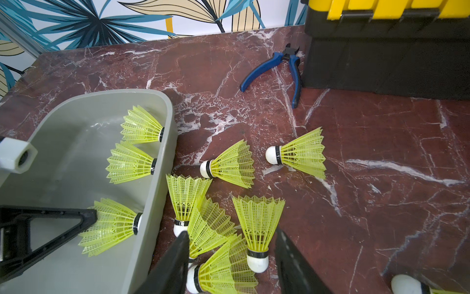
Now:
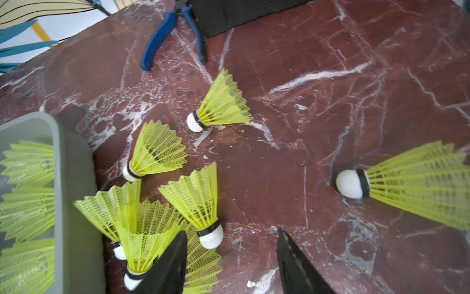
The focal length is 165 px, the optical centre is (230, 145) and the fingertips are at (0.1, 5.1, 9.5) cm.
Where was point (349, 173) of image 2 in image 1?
[412, 283]
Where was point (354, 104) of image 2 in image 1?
[432, 213]
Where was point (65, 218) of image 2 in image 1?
[157, 186]
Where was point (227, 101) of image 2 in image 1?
[317, 157]
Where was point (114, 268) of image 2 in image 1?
[163, 239]
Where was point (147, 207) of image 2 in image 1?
[208, 204]
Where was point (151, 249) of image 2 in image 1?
[204, 242]
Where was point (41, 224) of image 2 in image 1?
[129, 176]
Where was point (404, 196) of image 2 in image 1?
out of view
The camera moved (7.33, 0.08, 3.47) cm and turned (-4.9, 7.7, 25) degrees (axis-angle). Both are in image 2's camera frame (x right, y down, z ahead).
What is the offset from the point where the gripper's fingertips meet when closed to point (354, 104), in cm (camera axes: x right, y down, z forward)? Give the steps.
Same point in image 1: (432, 213)
Lens distortion: small
Without the rotation = (432, 213) rotated by (4.9, -7.7, -25) degrees = (388, 116)
Parallax in x = 388 - 354 = 34 px
Pixels from centre = 388 - 230 = 158 px
Depth = (focal length × move right - pixels from centre × move ahead) / parallax = (165 × 7.33 - 158 × 3.47) / 34 = (1209.45 - 548.26) / 34 = 661.19 / 34 = 19.4 cm
Right of the camera ≈ 14.6 cm
Down from the camera ≈ -4.5 cm
From the fingertips = (right, down, depth) - fingertips = (14.6, -4.5, 19.4) - (0.1, 5.1, 9.5) = (14.5, -9.6, 9.9) cm
Between the fingers? no
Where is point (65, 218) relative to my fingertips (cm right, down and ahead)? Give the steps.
Same point in image 1: (157, 186)
Lens distortion: small
Without the rotation = (157, 186) rotated by (4.9, -7.7, -25) degrees = (155, 206)
Parallax in x = 155 - 65 = 90 px
Pixels from centre = 155 - 230 = -75 px
Depth = (focal length × move right - pixels from centre × move ahead) / parallax = (165 × 7.33 - (-75) × 3.47) / 90 = (1209.45 - (-260.25)) / 90 = 1469.7 / 90 = 16.3 cm
Right of the camera ≈ -16.3 cm
Down from the camera ≈ 6.8 cm
From the fingertips = (right, down, depth) - fingertips = (-16.3, 6.8, 16.3) - (0.1, 5.1, 9.5) = (-16.4, 1.7, 6.8) cm
Between the fingers? no
